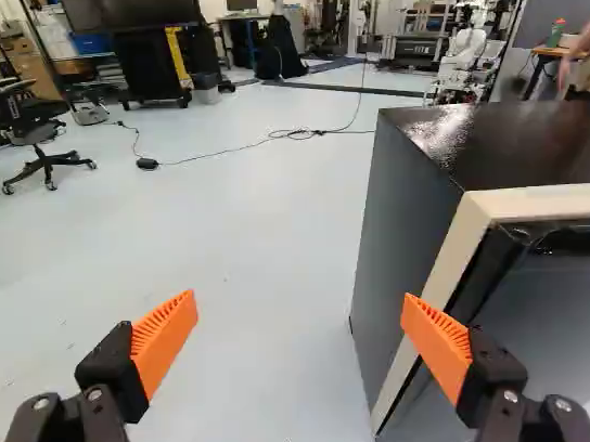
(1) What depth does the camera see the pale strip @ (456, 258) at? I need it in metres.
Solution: 0.302
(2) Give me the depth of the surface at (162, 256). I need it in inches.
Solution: 53.7
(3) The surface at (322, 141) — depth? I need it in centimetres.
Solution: 260.0
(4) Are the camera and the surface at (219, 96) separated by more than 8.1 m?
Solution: Nope.
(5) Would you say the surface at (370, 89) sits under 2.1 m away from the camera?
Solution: Nope.
